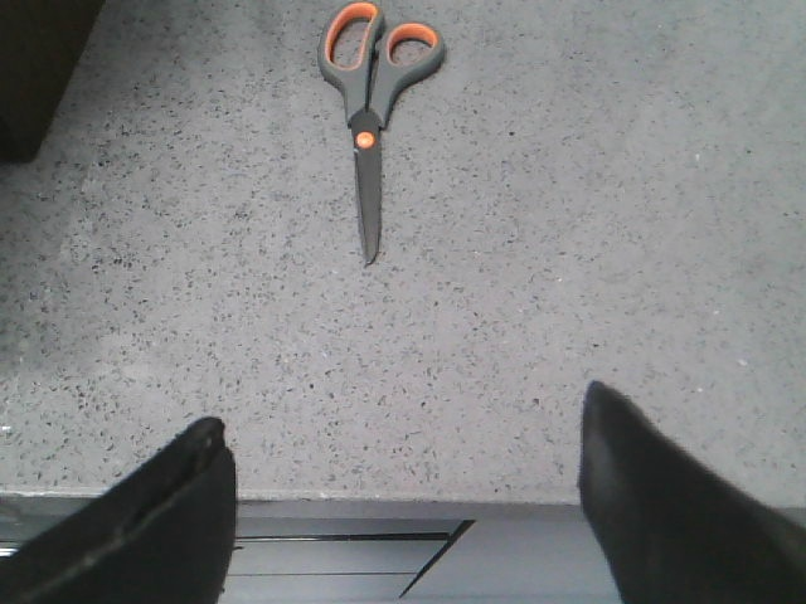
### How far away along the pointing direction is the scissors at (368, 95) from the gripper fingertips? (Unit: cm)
29.3 cm more.

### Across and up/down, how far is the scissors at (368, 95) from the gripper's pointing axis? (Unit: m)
It's 0.024 m to the left and 0.048 m up in the gripper's frame.

